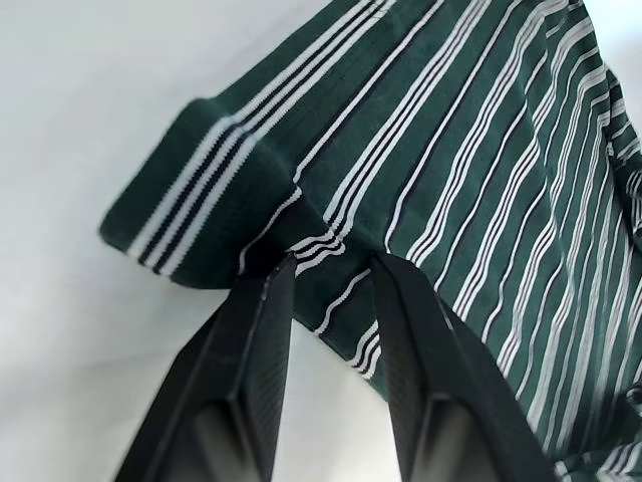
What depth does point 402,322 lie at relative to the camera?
0.208 feet

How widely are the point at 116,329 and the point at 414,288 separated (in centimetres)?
7.4

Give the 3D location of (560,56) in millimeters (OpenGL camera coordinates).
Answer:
(172, 143, -213)

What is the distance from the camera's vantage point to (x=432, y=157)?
12.8 centimetres

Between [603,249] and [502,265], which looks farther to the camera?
[603,249]

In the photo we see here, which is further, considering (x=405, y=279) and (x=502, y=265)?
(x=502, y=265)

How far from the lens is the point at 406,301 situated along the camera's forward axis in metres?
0.066

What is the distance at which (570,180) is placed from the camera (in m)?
0.212

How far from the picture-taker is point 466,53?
0.470 ft

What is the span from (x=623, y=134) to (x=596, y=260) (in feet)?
0.378

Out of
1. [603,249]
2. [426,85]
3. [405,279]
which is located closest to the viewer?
[405,279]

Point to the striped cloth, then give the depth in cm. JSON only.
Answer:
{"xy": [451, 151], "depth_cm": 13.6}

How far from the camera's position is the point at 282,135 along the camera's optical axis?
9.0cm

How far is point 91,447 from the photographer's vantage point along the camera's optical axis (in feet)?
0.255

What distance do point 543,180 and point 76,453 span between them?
0.240 meters

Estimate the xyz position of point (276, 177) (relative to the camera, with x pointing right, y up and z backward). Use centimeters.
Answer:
(-1.1, 2.1, -7.8)

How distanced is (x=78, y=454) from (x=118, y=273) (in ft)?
0.158

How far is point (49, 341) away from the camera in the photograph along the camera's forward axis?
7.3cm
